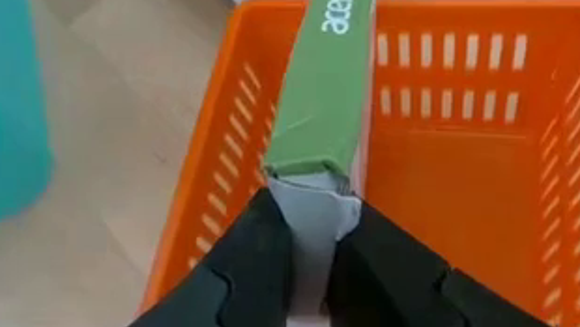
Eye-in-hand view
quick check: pixel (236, 124) or pixel (14, 185) closer to cam? Answer in a sentence. -> In this photo, of pixel (236, 124) and pixel (14, 185), the one closer to the camera is pixel (236, 124).
How far off is pixel (131, 316) from whoever took this picture? Tell me briefly. -> The z-distance from the camera to pixel (131, 316) is 0.217 m.
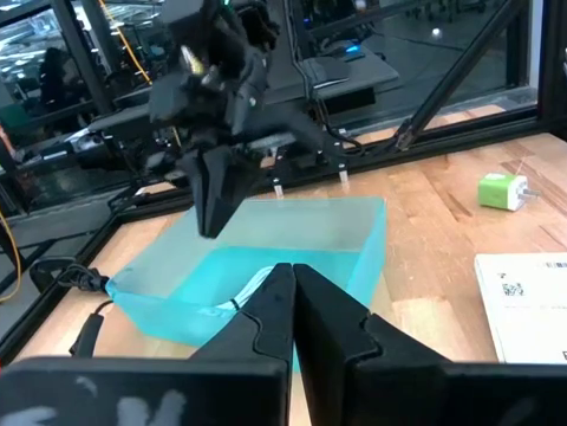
quick check: pixel (44, 310) or pixel (213, 101) closer to cam? Answer in a sentence. -> In this photo, of pixel (44, 310) and pixel (213, 101), the one closer to the camera is pixel (213, 101).
How far off is pixel (38, 239) from whoever took this picture? Tell me briefly. -> The z-distance from the camera to pixel (38, 239) is 2.987 m.
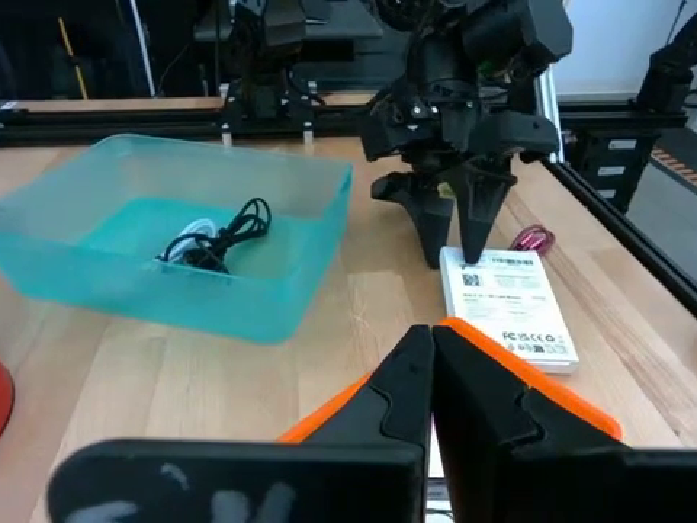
quick check: pixel (89, 58) or pixel (35, 413) closer to cam? Answer in a sentence. -> In this photo, of pixel (89, 58) and pixel (35, 413), the one closer to the camera is pixel (35, 413).
How far off is pixel (472, 423) from whoever took this picture? Tell me briefly. -> The z-distance from the camera to pixel (472, 423) is 0.068 m.
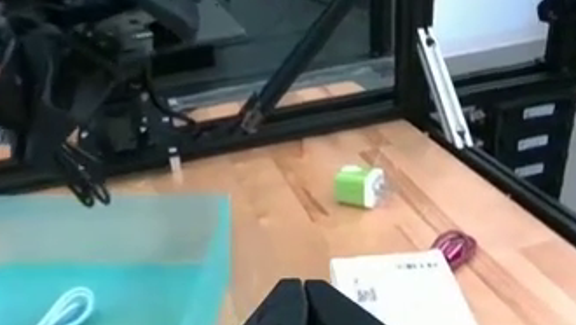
quick check: pixel (329, 276) or pixel (283, 217) closer to cam? Answer in a sentence. -> In this photo, of pixel (329, 276) and pixel (283, 217), the one closer to the camera is pixel (329, 276).
How far off is pixel (386, 278) from whoever took this picture? Tell me briefly. -> The z-distance from the camera to pixel (386, 278) is 0.407 m.
